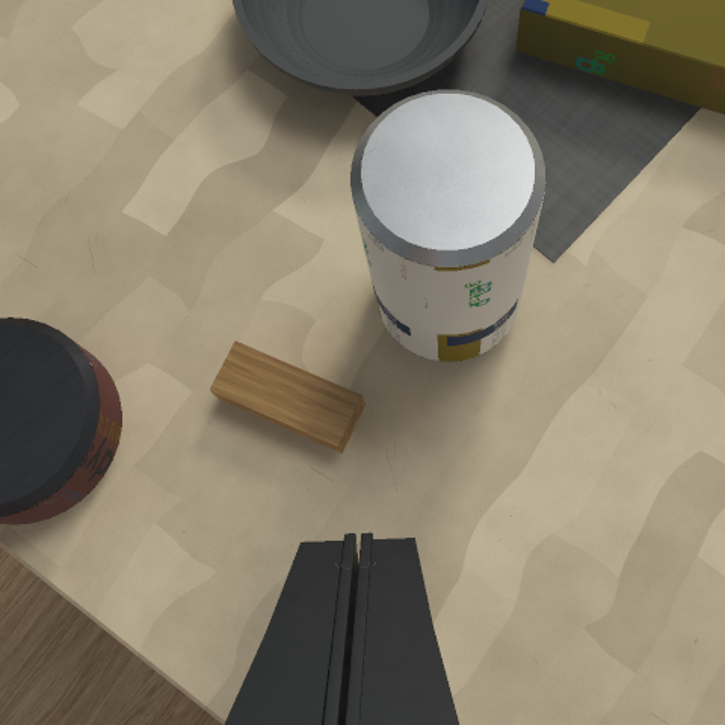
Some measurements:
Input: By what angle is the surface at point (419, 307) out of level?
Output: 90°.
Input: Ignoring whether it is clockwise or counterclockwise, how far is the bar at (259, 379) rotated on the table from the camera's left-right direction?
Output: 25°.
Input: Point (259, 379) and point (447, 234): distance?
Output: 13.5 centimeters.
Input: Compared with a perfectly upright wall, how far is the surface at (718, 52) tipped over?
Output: 90°.
